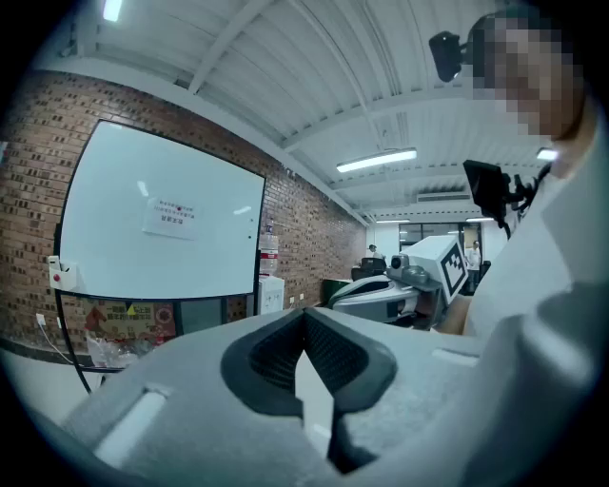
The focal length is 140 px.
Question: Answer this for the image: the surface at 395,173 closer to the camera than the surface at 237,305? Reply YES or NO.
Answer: NO

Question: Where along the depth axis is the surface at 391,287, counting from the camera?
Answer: 17 cm

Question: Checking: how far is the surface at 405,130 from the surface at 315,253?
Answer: 246 cm

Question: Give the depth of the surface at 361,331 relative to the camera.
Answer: 7 cm

